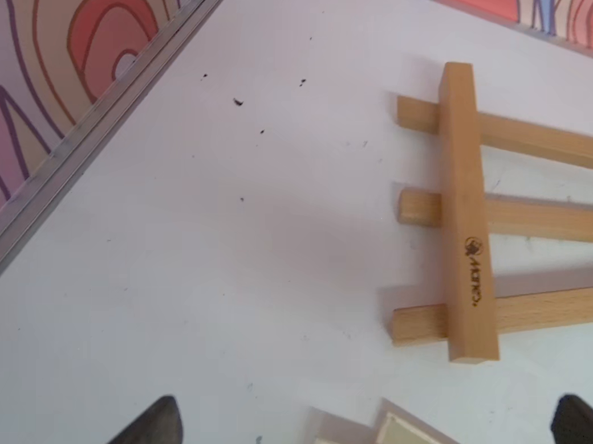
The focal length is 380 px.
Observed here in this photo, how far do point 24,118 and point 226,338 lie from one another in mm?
227

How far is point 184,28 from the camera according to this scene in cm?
37.0

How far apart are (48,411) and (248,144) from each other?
186mm

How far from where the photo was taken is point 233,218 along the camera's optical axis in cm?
27.3

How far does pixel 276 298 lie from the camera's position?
249 mm

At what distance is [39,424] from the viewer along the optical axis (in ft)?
0.759

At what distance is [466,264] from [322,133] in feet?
0.494

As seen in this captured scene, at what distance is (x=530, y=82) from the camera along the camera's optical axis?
311 mm

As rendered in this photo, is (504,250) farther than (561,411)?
Yes

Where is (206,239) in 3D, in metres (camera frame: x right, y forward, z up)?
(-0.056, 0.268, -0.010)

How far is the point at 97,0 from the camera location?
0.338 m

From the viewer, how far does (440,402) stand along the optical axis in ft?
0.714

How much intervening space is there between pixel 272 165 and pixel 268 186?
17 mm

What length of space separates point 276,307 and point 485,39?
0.988 feet

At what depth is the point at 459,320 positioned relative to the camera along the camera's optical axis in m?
0.191

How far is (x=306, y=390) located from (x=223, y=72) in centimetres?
23.9

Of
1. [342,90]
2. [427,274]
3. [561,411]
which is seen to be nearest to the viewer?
[561,411]

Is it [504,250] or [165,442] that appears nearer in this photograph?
[165,442]

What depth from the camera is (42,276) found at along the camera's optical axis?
0.867ft

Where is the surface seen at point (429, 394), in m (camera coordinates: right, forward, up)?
(0.079, 0.220, -0.095)

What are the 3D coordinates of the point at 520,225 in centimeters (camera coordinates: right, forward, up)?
(15.6, 24.3, -0.2)

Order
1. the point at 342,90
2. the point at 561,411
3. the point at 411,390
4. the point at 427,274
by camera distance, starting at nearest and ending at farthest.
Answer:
the point at 561,411
the point at 411,390
the point at 427,274
the point at 342,90

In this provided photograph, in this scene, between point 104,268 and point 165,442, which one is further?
point 104,268
